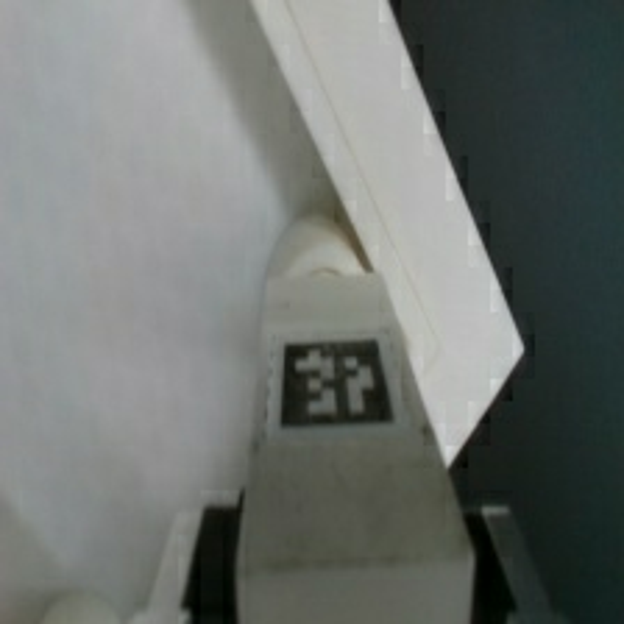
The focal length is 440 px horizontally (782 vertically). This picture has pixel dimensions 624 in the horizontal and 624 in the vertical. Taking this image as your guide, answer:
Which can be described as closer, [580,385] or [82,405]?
[82,405]

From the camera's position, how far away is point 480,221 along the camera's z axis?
0.160 m

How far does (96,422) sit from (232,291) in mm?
53

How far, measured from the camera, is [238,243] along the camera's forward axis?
0.146 metres

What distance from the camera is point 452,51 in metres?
0.147

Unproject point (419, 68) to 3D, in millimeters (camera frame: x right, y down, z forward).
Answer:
(34, -45, 147)

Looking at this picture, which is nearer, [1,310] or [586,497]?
[1,310]

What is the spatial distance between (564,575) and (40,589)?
0.694 feet

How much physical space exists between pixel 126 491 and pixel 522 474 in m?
0.154

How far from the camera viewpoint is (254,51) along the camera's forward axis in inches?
5.38

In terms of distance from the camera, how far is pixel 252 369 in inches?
6.08

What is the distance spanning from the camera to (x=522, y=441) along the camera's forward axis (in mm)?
179

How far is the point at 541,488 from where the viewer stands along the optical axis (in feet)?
0.607

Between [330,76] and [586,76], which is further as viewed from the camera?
[586,76]

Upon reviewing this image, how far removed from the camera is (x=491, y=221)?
0.160m

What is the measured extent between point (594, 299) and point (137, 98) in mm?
171

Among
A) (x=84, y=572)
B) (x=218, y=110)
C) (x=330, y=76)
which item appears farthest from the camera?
(x=84, y=572)

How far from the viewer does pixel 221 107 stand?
0.453ft

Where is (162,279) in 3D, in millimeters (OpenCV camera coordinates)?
(-50, -5, 145)

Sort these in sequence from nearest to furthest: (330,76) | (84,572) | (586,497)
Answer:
(330,76), (84,572), (586,497)

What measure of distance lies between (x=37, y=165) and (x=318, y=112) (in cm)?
8.7

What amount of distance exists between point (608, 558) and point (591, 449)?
35 millimetres

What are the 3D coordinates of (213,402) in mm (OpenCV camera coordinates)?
(-36, 19, 155)
